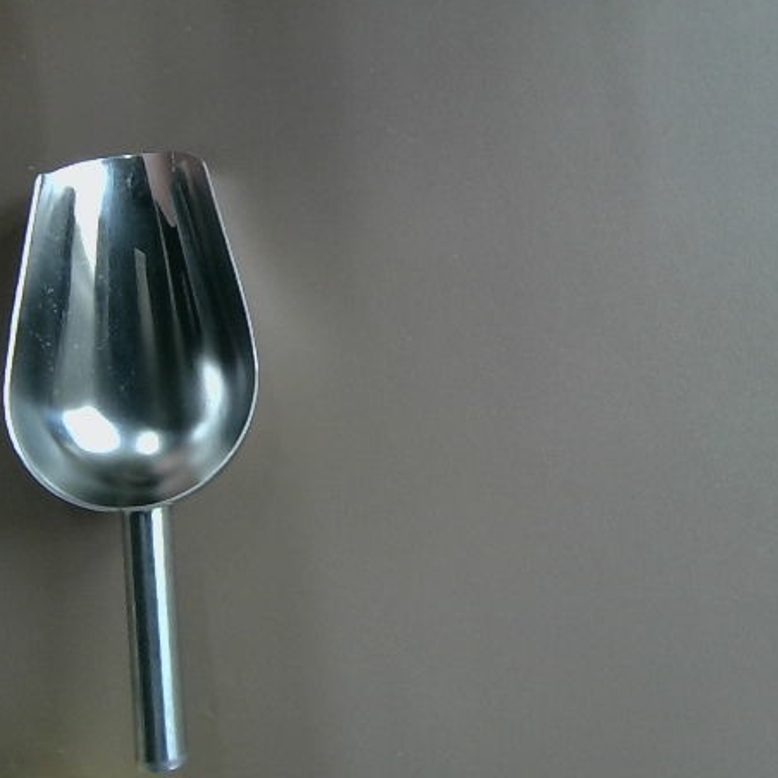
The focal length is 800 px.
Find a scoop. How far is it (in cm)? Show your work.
Location: (129, 333)
Edges: (11, 441), (219, 469)
Size in the image = √((219 − 11)² + (469 − 441)²) = 210 px
Physical size ≈ 7.8 cm
Depth = focal length × physical size ÷ size in the image = 800 × 7.8 ÷ 210 = 29.7 cm
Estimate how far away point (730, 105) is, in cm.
32.5
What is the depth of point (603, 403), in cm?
33.0
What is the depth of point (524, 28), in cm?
32.7
